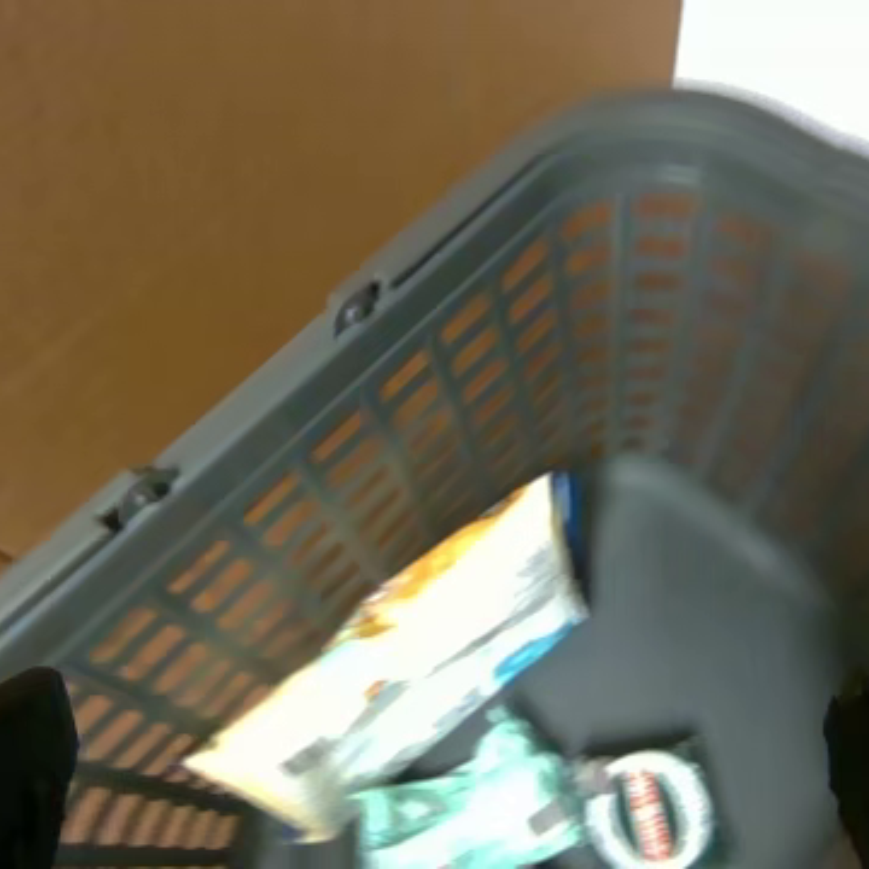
Which way is the teal packet at (488, 817), left or right of the gripper jaws? Use a full sentence.
Answer:
In the photo, the teal packet at (488, 817) is found to the right of the gripper.
What is the projected distance from the fingertips to the teal packet at (488, 817) along the approach direction, in cm? Use a full sentence.
Answer:
In the gripper's forward direction, the gap from the tips to the teal packet at (488, 817) measures 20 cm.
